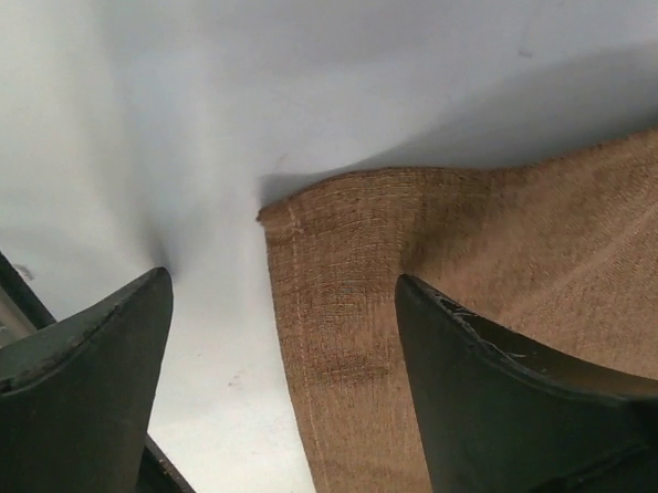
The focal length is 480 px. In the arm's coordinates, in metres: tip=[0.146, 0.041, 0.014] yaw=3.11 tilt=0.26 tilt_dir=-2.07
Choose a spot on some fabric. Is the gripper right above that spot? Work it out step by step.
Fabric: at (586, 244)
Going straight down, the gripper lands at: (276, 271)
Error right in the picture ≈ 0.110 m
Error up in the picture ≈ -0.002 m
Picture right, in the arm's axes = (cos(yaw), sin(yaw)) = (cos(3.11), sin(3.11)) = (-1.000, 0.032)
Picture up, in the arm's axes = (-sin(yaw), cos(yaw)) = (-0.032, -1.000)
Move = error right * picture right + error up * picture up = 0.110 * (-1.000, 0.032) + (-0.002) * (-0.032, -1.000) = (-0.110, 0.006) m
Target = tip + move = (0.146, 0.041) + (-0.110, 0.006) = (0.036, 0.047) m
Length of the move = sqrt((-0.110)^2 + 0.006^2) = 0.110 m
Lined up (within 0.02 m)? 0.110 >= 0.02, so no
